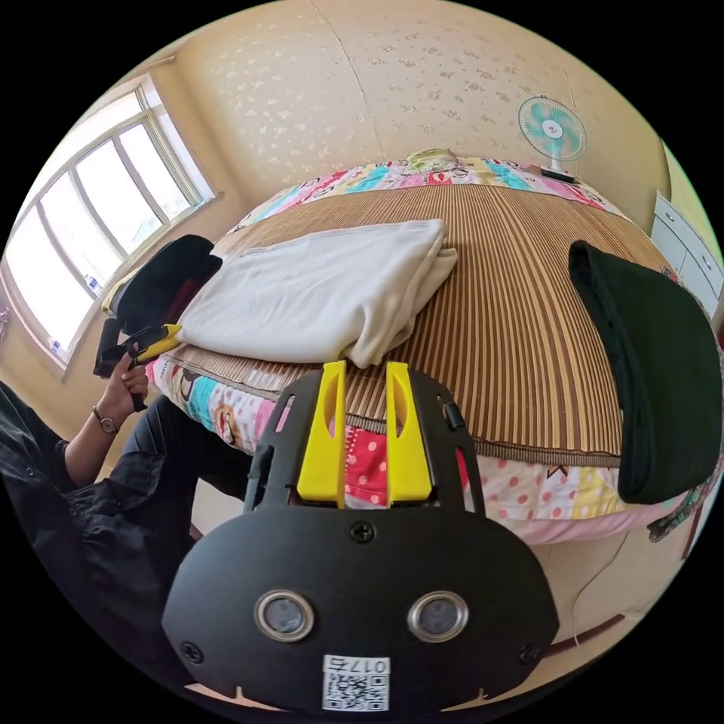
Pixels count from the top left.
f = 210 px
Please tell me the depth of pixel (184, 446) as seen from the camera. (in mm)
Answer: 394 mm
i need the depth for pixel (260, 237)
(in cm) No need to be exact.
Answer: 66 cm
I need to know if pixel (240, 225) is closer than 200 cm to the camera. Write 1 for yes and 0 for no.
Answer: 1
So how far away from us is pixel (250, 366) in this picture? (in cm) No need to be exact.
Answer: 27 cm
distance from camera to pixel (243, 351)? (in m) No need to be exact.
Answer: 0.26 m
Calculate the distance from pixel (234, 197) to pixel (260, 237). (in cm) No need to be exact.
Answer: 144 cm
